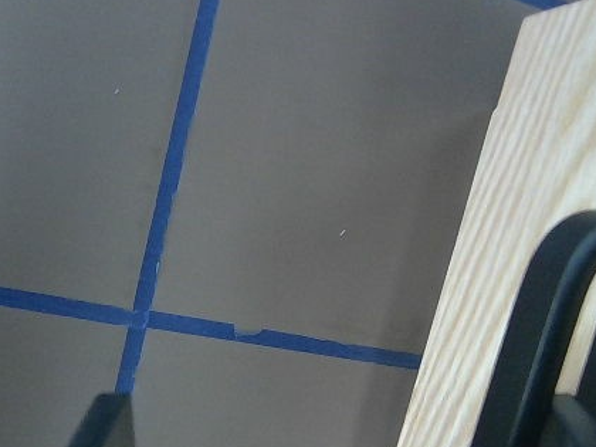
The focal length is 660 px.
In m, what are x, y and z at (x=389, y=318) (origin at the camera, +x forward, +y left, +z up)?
(0.406, -0.056, -0.058)

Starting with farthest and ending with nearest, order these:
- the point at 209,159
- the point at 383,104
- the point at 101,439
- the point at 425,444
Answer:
1. the point at 383,104
2. the point at 209,159
3. the point at 425,444
4. the point at 101,439

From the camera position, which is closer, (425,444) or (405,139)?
(425,444)

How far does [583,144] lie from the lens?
0.269 meters

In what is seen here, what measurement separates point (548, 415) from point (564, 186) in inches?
6.17

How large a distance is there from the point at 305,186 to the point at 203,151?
62mm

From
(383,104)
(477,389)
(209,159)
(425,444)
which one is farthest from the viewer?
(383,104)

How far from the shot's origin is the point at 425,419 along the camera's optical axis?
1.032ft

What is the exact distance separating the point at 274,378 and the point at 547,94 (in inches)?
8.39

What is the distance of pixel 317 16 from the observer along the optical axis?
1.222 feet

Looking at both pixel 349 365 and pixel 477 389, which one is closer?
pixel 477 389

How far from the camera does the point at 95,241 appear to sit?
349 millimetres

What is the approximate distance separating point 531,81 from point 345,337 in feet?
0.582

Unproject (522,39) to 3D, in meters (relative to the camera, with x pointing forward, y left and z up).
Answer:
(0.338, -0.112, 0.092)

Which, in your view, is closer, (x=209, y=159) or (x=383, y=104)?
(x=209, y=159)

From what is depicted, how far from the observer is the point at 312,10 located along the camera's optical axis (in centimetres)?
37.2

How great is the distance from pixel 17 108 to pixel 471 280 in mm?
238

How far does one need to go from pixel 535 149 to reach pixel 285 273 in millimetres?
154

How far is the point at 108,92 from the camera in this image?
1.128ft

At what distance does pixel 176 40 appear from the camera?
35.1 centimetres

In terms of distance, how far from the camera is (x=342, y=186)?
388mm

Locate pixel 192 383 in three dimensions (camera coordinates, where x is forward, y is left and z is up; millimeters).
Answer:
(374, 60, -91)

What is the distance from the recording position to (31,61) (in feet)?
1.087
